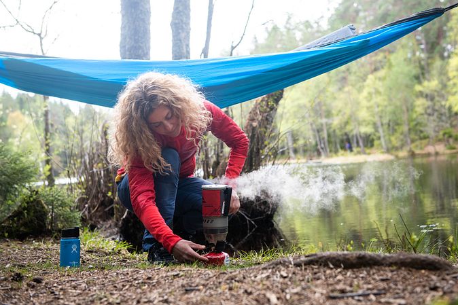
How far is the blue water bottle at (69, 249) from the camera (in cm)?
183.5
